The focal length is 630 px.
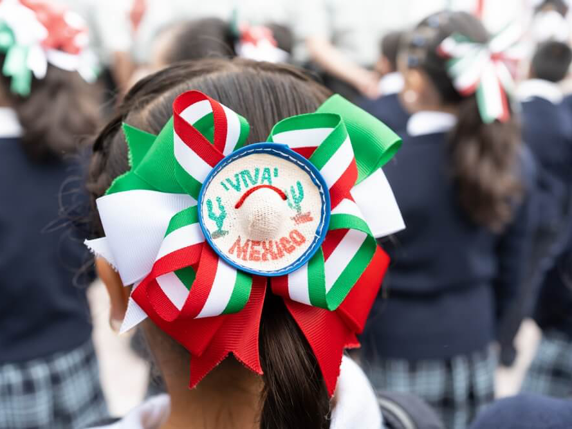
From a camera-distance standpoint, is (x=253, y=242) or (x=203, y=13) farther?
(x=203, y=13)

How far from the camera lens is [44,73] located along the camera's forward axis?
179 cm

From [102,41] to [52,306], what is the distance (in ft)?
9.19

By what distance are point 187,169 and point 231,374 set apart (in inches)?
11.1

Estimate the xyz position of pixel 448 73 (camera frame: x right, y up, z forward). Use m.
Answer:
(0.50, 0.43, 1.94)

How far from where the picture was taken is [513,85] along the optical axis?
1984mm

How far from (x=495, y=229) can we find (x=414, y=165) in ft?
1.08

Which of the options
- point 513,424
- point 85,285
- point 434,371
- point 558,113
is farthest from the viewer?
point 558,113

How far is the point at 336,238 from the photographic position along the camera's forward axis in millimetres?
771

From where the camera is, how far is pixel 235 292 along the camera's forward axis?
717mm

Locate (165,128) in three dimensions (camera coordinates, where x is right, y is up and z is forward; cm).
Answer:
(-14, 10, 75)

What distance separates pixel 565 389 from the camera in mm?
1984

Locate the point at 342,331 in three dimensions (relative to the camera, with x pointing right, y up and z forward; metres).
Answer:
(0.07, -0.15, 0.81)

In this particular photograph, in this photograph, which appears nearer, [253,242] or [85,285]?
[253,242]

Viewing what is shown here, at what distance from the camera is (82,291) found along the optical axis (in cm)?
192

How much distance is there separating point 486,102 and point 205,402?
4.36 ft

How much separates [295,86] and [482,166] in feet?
3.75

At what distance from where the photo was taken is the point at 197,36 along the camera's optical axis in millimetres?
2197

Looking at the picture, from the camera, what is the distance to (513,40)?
6.36 feet

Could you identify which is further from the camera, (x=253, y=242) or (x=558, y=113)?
(x=558, y=113)

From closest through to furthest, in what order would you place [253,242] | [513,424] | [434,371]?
[253,242]
[513,424]
[434,371]

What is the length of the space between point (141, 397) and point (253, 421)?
2232 mm

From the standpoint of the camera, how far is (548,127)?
126 inches
